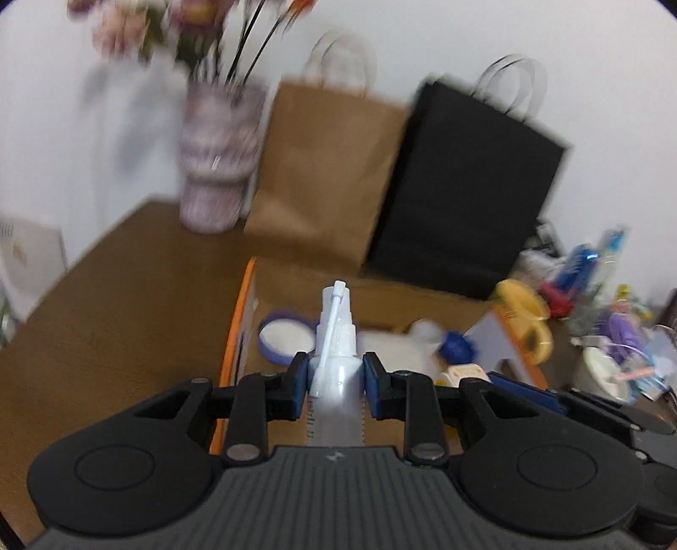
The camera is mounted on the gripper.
How far off is the spot at pixel [121, 365] from the brown paper bag at [326, 169]? Tell me briefly.
Close to 15.5 in.
distance from camera to the white spray bottle at [336, 364]? Tell me briefly.
About 5.2 in from the camera.
Between the blue cap at [456, 347] and the brown table at [127, 305], what's closest to the camera? Tell me briefly.
the brown table
The white flat container at [389, 351] or the black paper bag at [469, 186], which one's closer? Answer in a sentence.
The white flat container is closest.
How far does the camera sit from the yellow mug at [524, 322]? Answer in a sentence.
That's 16.3 in.
From the camera, how far is the brown paper bag at [326, 169]? Tell me briefly.
Close to 18.6 in.
Find out if the purple-rimmed round lid at [285, 336] is farther than 7.4 in from the camera
Reply YES or NO.
YES.
